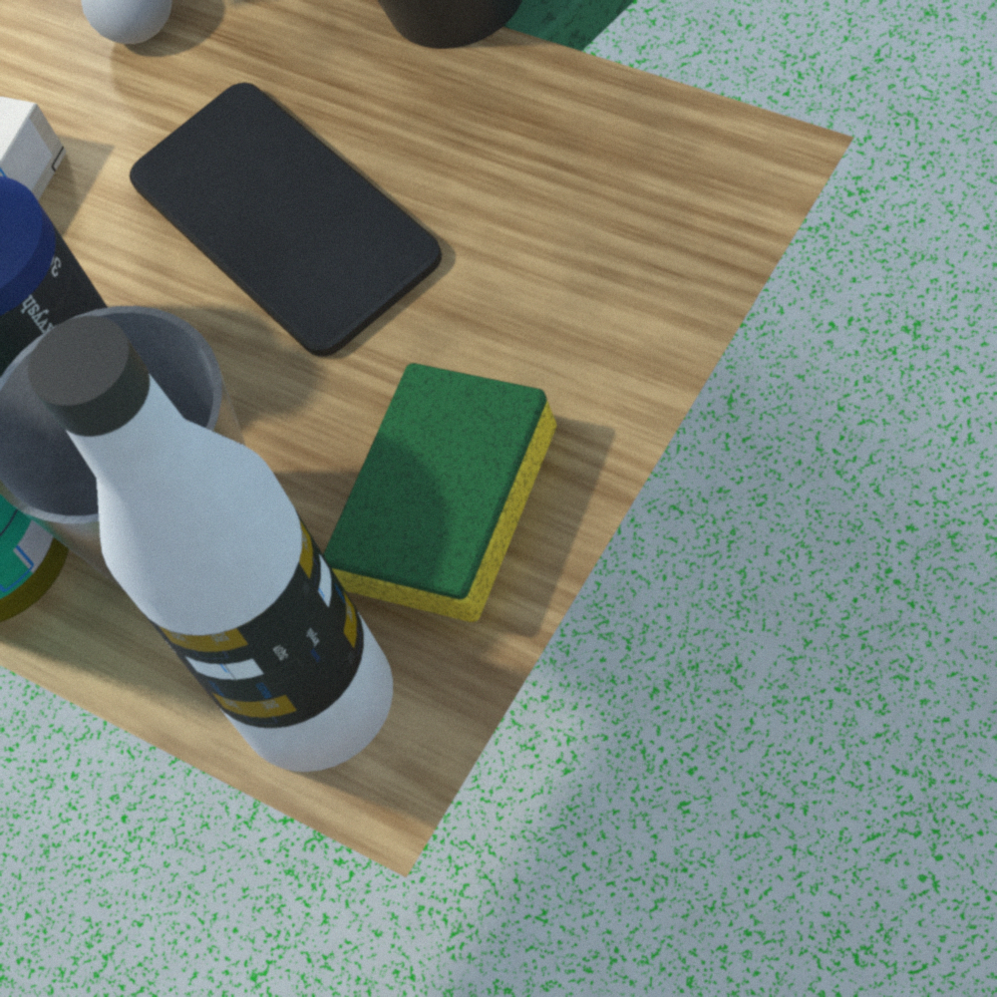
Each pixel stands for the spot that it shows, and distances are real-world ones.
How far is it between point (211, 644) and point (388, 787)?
113 millimetres

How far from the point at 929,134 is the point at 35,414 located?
122.4 cm

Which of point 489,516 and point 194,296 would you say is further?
point 194,296

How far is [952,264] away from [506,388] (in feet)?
3.435

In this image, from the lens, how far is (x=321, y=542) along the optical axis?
0.834m

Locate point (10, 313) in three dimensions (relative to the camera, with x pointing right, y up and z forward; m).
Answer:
(-0.187, 0.071, 0.825)

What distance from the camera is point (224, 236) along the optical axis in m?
0.910

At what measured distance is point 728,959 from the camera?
1539 millimetres

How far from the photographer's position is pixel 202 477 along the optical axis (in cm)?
65.0

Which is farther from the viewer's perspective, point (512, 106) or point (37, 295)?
point (512, 106)

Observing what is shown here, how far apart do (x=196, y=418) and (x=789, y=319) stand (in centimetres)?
103.9

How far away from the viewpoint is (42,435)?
0.801 m

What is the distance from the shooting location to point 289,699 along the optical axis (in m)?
0.736

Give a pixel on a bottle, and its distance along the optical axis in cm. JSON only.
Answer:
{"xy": [215, 556], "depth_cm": 66.1}

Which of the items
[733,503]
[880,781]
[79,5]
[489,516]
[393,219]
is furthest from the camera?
[733,503]

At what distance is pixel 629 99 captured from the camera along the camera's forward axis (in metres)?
0.909

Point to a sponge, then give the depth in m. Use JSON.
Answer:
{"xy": [442, 491], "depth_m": 0.803}

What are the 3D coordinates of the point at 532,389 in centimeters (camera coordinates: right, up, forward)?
(1.3, 4.1, 81.6)

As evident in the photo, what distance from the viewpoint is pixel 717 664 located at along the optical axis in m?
1.654
